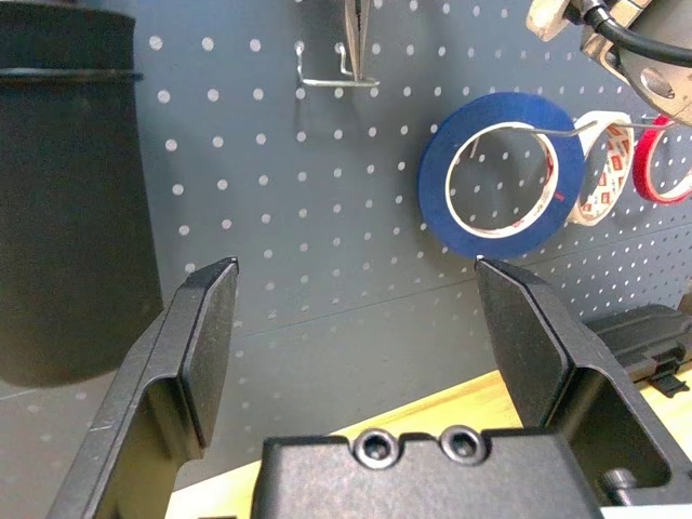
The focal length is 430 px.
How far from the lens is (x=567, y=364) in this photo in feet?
0.270

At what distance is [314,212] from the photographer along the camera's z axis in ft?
0.876

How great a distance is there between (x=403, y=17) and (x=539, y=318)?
21.1 cm

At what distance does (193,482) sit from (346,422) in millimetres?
132

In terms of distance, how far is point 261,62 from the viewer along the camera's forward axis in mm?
213

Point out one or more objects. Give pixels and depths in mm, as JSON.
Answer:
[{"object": "bare metal hook", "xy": [337, 82], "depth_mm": 232}, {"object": "blue tape roll", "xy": [497, 174], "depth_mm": 325}]

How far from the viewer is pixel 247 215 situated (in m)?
0.246

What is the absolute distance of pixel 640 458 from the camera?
0.228 feet

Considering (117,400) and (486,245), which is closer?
(117,400)

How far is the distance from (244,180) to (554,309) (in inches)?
7.24

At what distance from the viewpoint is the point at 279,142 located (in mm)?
236

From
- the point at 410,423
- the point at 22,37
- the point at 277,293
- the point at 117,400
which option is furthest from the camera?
the point at 410,423

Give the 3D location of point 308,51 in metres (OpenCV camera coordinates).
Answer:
(-0.018, -0.111, 0.222)

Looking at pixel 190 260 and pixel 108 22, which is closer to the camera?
pixel 108 22

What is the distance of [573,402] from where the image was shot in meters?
0.085

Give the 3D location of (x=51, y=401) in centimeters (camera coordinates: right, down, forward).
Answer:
(-16.4, 7.9, 23.6)

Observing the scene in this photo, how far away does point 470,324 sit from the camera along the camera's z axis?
401 millimetres

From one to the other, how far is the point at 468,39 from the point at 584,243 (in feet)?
0.882
